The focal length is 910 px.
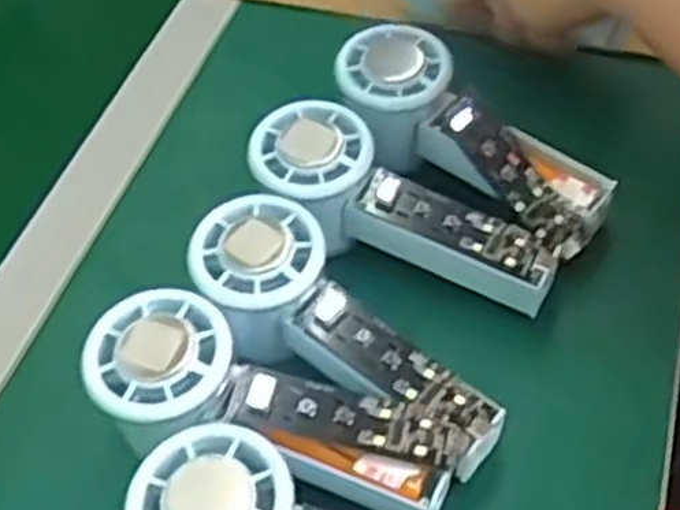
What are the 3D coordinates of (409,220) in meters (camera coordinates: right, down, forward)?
(0.033, -0.016, 0.417)

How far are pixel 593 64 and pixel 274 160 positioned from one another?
0.21 meters

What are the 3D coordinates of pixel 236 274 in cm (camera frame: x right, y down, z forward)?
(-4.3, 0.8, 38.7)

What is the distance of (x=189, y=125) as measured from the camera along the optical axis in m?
0.54

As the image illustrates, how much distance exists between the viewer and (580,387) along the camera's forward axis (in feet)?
1.40

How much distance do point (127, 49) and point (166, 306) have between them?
45.5cm

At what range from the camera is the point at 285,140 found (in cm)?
42.4

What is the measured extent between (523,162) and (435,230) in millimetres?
55

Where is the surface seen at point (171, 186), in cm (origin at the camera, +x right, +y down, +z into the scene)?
(-9.3, -3.9, 51.6)

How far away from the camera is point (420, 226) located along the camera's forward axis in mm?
416

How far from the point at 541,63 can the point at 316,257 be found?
0.20 m

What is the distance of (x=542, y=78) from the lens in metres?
0.51

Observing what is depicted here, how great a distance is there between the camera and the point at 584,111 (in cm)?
49.5

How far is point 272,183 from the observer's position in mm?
418

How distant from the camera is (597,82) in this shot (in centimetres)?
50.3

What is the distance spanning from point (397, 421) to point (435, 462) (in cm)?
2.2

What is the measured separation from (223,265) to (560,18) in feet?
0.69

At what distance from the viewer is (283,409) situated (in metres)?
0.36
